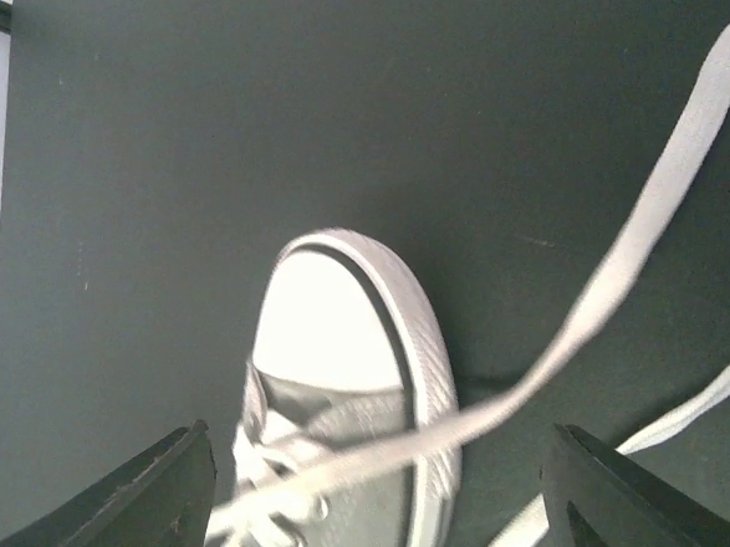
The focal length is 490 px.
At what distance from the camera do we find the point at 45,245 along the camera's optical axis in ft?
1.596

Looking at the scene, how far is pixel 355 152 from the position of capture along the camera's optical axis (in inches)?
8.92

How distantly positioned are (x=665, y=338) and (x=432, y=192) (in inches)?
3.87

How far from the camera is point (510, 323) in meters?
0.173

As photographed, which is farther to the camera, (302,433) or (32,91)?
(32,91)

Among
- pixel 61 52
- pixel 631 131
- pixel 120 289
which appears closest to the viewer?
pixel 631 131

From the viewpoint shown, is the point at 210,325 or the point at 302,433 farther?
the point at 210,325

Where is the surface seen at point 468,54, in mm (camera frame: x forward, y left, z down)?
(192, -41, -87)

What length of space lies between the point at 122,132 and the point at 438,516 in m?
0.367

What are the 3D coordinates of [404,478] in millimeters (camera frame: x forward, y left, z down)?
(160, -13, 68)

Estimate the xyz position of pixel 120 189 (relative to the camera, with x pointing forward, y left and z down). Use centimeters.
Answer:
(38.4, 19.4, -6.6)

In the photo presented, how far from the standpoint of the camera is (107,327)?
1.250 ft

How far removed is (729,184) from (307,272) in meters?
0.133

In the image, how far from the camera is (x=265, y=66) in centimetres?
27.4

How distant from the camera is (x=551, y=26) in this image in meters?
0.171

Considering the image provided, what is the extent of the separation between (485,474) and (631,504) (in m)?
0.121

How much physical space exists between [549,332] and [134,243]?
308 millimetres

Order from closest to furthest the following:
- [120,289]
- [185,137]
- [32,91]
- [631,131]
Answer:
[631,131]
[185,137]
[120,289]
[32,91]

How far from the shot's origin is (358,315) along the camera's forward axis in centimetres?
16.7

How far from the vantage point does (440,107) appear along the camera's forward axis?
0.199 metres

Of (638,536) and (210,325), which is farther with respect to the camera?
(210,325)

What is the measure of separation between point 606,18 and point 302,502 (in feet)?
0.635

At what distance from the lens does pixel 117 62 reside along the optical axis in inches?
15.85
